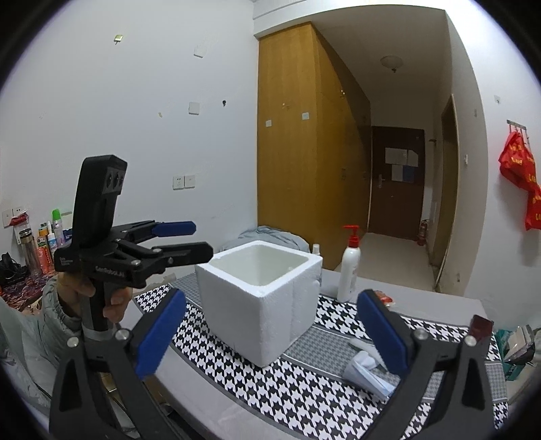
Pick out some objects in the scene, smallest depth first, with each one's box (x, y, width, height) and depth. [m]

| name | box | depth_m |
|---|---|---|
| houndstooth table mat | [134, 274, 374, 166] | 0.251 |
| white foam box | [195, 241, 127, 126] | 0.259 |
| white pump bottle | [337, 225, 24, 78] | 0.465 |
| wooden wardrobe | [257, 23, 114, 247] | 1.506 |
| blue white cloth | [219, 226, 91, 26] | 1.815 |
| fire extinguisher | [417, 220, 11, 26] | 2.929 |
| brown door | [369, 127, 56, 113] | 3.050 |

